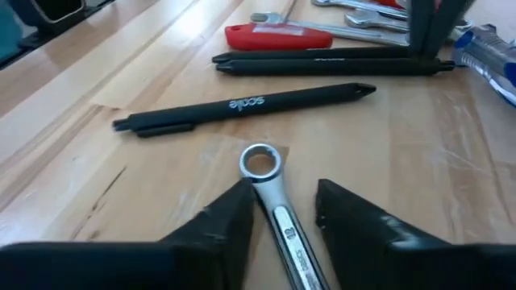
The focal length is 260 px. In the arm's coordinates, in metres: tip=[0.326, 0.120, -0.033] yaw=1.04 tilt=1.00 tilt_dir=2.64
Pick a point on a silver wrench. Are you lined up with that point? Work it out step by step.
Silver wrench: at (277, 211)
Going straight down, the gripper lands at: (287, 190)
Offset right in the image ≈ -0.005 m
Offset up in the image ≈ -0.013 m
Image right, in the arm's axes = (cos(yaw), sin(yaw)) = (cos(1.04), sin(1.04)) = (0.506, 0.862)
Image up, in the arm's axes = (-sin(yaw), cos(yaw)) = (-0.862, 0.506)
Move = offset right × image right + offset up × image up = -0.005 × (0.506, 0.862) + (-0.013) × (-0.862, 0.506) = (0.009, -0.011) m
New position = tip + move = (0.326, 0.120) + (0.009, -0.011) = (0.335, 0.109) m
Length of the move = √(0.009² + (-0.011)²) = 0.014 m
Lined up (within 0.02 m)? 0.014 < 0.02, so yes
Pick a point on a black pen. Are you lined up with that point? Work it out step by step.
Black pen: at (241, 106)
Going straight down, the gripper lands at: (287, 190)
Offset right in the image ≈ -0.021 m
Offset up in the image ≈ 0.043 m
Image right, in the arm's axes = (cos(yaw), sin(yaw)) = (cos(1.04), sin(1.04)) = (0.506, 0.862)
Image up, in the arm's axes = (-sin(yaw), cos(yaw)) = (-0.862, 0.506)
Move = offset right × image right + offset up × image up = -0.021 × (0.506, 0.862) + 0.043 × (-0.862, 0.506) = (-0.048, 0.004) m
New position = tip + move = (0.326, 0.120) + (-0.048, 0.004) = (0.278, 0.124) m
Length of the move = √((-0.048)² + 0.004²) = 0.048 m
Lined up (within 0.02 m)? 0.048 ≥ 0.02, so no
